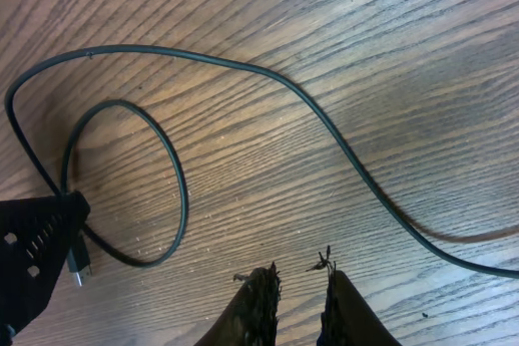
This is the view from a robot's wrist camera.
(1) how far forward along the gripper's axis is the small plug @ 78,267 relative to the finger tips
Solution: Estimated 4.9 inches.
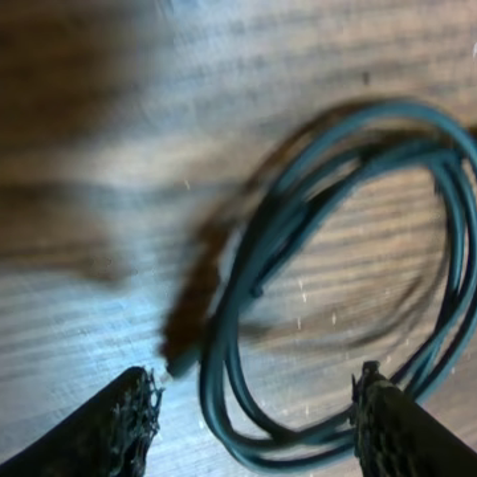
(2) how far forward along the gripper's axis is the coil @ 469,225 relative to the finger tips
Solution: Estimated 2.1 inches.
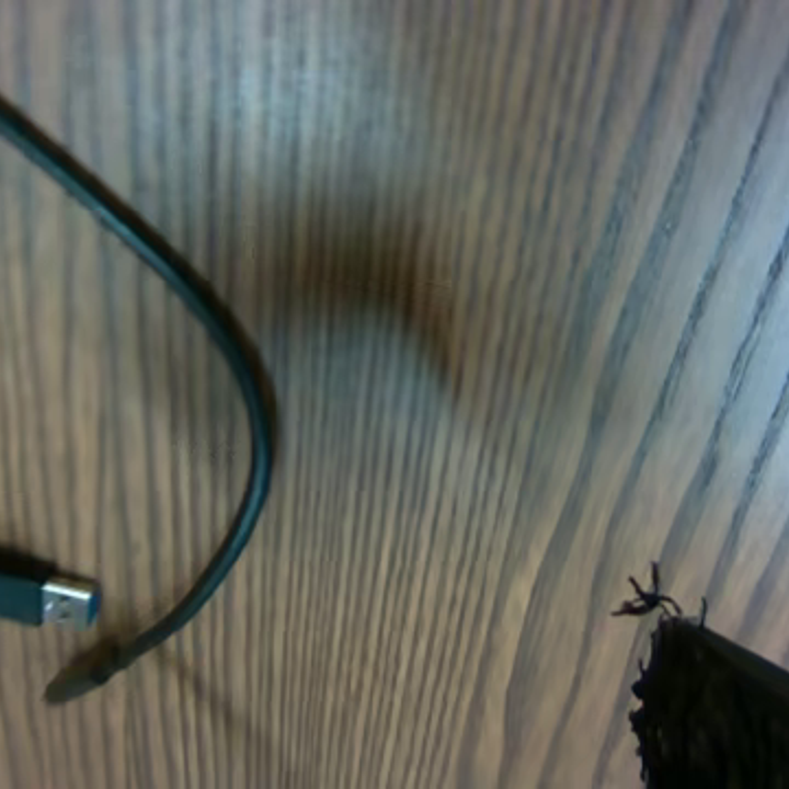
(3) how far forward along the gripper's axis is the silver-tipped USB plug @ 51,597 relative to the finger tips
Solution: Estimated 2.6 inches.
